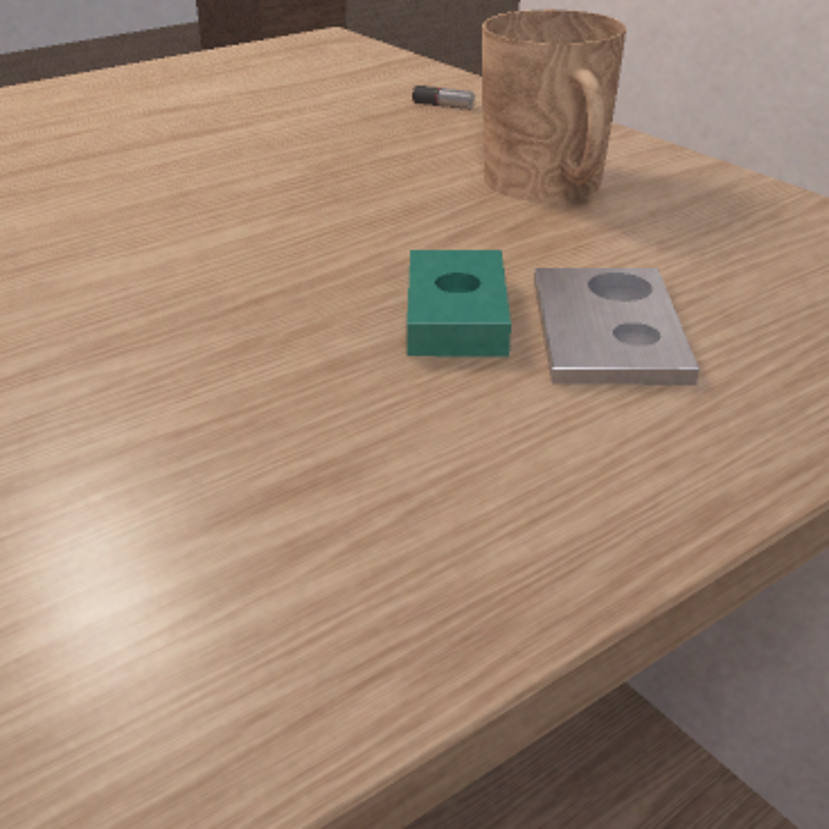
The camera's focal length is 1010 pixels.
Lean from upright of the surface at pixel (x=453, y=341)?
0°

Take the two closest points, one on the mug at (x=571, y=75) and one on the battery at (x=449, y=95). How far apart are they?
115mm

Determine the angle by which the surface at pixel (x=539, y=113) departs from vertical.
3°

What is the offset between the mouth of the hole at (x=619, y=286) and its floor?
8mm

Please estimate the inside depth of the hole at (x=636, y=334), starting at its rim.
5mm

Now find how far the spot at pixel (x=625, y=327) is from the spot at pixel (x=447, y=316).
91mm

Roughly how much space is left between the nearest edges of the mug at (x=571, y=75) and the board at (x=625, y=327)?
83mm

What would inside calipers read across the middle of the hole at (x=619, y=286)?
34mm

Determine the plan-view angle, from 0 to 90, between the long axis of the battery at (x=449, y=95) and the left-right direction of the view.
23°

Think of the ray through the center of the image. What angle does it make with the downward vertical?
56°

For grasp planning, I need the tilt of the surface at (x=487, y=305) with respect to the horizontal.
0°

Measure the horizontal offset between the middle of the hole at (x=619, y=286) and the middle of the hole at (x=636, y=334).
52mm

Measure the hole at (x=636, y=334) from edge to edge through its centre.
23mm

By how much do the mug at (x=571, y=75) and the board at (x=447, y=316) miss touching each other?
95mm

